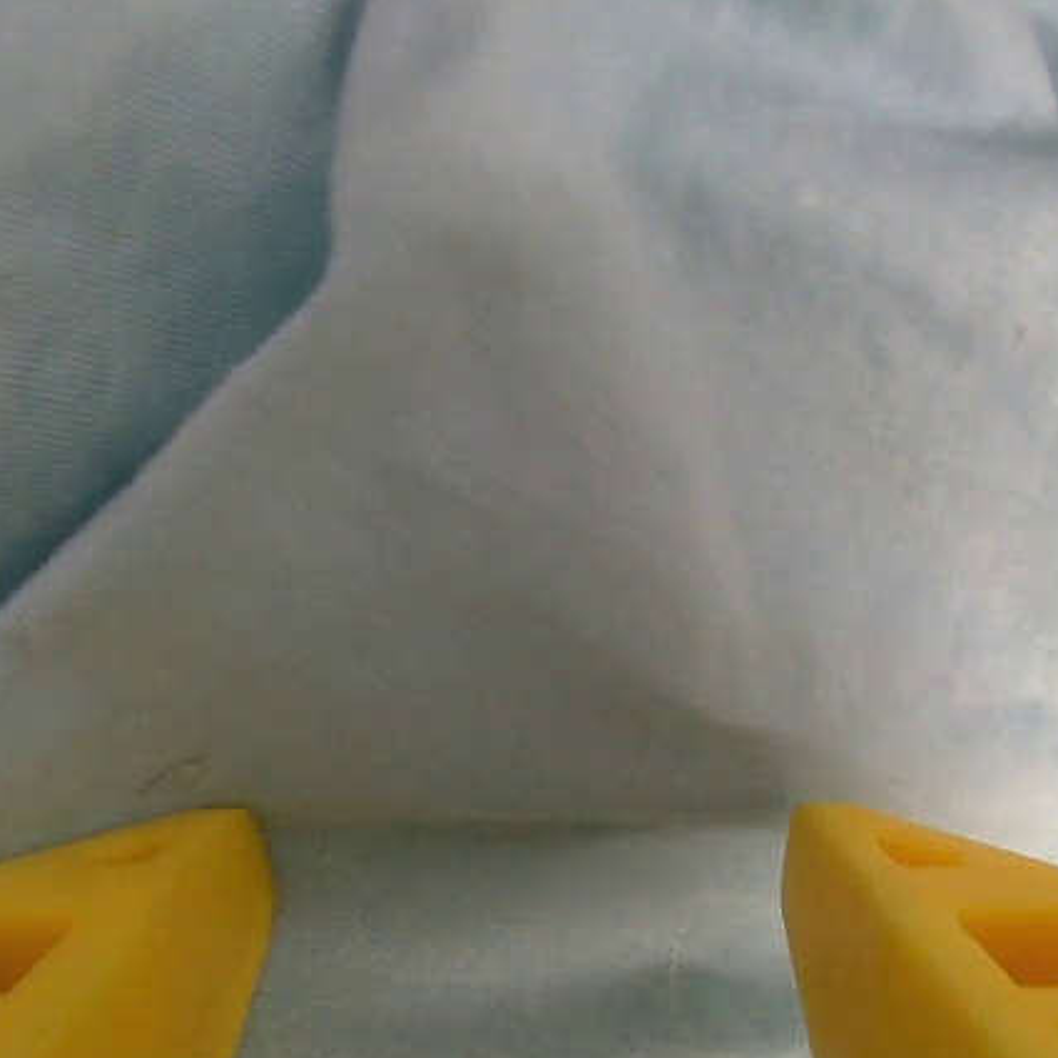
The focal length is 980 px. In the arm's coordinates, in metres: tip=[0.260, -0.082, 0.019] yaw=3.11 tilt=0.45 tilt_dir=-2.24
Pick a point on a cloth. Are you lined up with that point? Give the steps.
Cloth: at (516, 392)
Going straight down, the gripper lands at: (500, 833)
Offset right in the image ≈ 0.001 m
Offset up in the image ≈ 0.044 m
Image right, in the arm's axes = (cos(yaw), sin(yaw)) = (cos(3.11), sin(3.11)) = (-1.000, 0.032)
Image up, in the arm's axes = (-sin(yaw), cos(yaw)) = (-0.032, -1.000)
Move = offset right × image right + offset up × image up = 0.001 × (-1.000, 0.032) + 0.044 × (-0.032, -1.000) = (-0.002, -0.044) m
Goal = tip + move = (0.260, -0.082) + (-0.002, -0.044) = (0.258, -0.126) m
Distance to move = √((-0.002)² + (-0.044)²) = 0.044 m
Lined up (within 0.02 m)? 0.044 ≥ 0.02, so no
